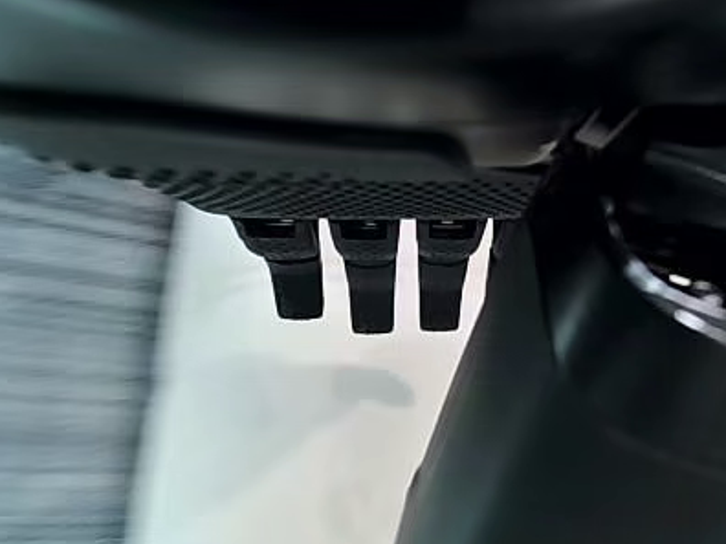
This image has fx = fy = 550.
<question>Is distance camera to the point at 418,502 smaller than 3.8cm? Return a boolean.</question>
<answer>false</answer>
<question>need distance the point at 450,130 to the point at 596,456</question>
<answer>Roughly 4.1cm in a straight line.</answer>
<question>Which of the two, the point at 596,456 or the point at 440,418, is further from the camera?</question>
<answer>Probably the point at 440,418.</answer>
<question>What is the depth value of the point at 450,130?</question>
<answer>Estimated at 6.2cm.</answer>
<question>Looking at this photo, what's the depth of the point at 479,90?</question>
<answer>The point at 479,90 sits about 5.7cm away.</answer>
